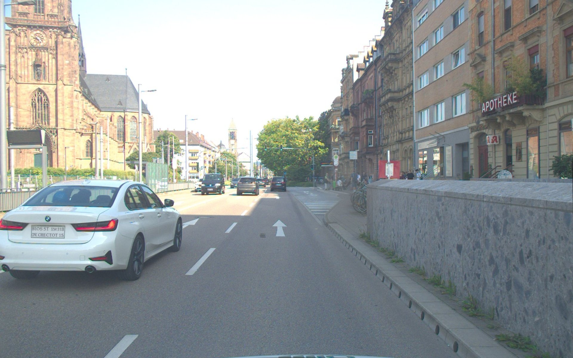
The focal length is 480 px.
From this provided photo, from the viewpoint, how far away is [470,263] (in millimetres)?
5602

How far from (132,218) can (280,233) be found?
6.97 meters

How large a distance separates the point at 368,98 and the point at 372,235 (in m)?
54.7

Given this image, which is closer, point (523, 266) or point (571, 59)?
point (523, 266)

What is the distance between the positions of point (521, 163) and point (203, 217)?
1770cm

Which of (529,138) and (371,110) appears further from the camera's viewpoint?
(371,110)

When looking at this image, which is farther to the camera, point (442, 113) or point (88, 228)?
point (442, 113)

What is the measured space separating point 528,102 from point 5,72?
23.9 metres

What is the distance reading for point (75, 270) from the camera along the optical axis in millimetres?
5696

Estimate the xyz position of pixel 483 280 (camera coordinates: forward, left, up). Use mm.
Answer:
(5245, -2091, -1086)

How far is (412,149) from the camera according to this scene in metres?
47.1

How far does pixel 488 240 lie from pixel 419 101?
41314mm

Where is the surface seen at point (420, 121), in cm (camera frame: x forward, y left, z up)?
(4530, -1221, 490)

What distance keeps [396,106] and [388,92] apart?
1695 millimetres

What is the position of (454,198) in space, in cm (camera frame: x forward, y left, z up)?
(607, -206, -26)

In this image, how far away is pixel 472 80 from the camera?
32333 mm

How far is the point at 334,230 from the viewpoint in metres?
14.3

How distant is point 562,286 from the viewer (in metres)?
3.80

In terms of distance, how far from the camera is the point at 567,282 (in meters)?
3.74

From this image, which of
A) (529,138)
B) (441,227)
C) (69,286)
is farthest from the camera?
(529,138)

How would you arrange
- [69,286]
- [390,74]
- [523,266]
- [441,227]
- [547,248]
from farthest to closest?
[390,74], [441,227], [69,286], [523,266], [547,248]

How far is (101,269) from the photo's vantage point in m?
5.88

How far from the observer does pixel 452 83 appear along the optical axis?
36.2 m
